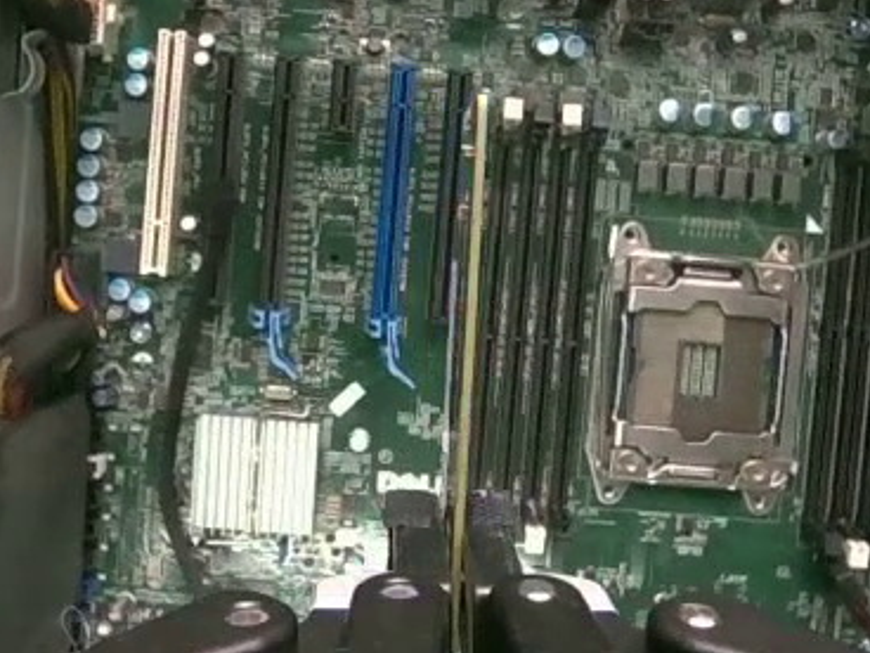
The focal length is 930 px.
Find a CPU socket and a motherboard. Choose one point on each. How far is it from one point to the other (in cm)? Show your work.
CPU socket: pixel (693, 332), depth ≈ 33.8 cm
Motherboard: pixel (663, 176), depth ≈ 33.8 cm
Gap across the image ≈ 5.8 cm
Depth gap = 33.8 − 33.8 = 0.0 cm
Total distance = √(gap across the image² + depth gap²) = √(5.8² + 0.0²) = 5.8 cm
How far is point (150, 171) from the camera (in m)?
0.324
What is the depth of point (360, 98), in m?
0.338
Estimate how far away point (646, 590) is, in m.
0.342
